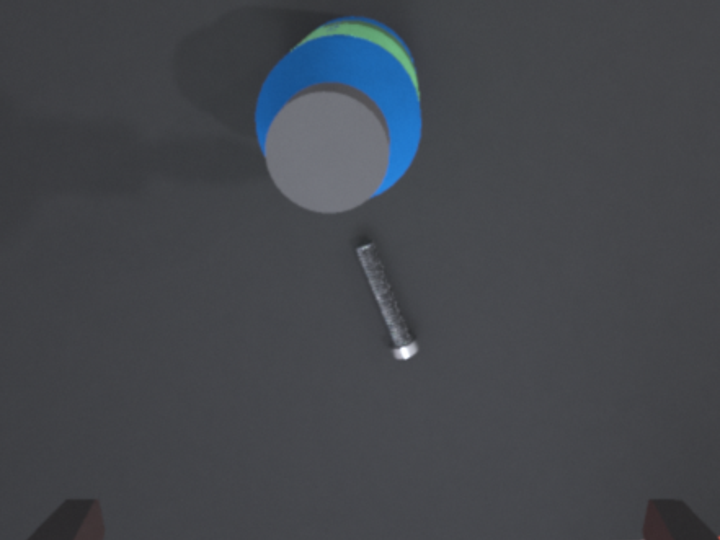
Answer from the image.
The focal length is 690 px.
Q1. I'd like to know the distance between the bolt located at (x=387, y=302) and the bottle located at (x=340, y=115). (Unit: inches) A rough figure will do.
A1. About 5 in apart.

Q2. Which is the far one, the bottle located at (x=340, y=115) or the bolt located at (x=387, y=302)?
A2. The bolt is the farther one.

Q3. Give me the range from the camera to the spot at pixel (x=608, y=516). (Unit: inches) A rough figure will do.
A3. 13 in or so.

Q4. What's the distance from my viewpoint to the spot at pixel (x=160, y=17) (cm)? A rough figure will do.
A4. Approximately 25 cm.

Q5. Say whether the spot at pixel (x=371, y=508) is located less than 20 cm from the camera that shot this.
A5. no

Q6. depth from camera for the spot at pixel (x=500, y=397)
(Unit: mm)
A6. That's 313 mm.

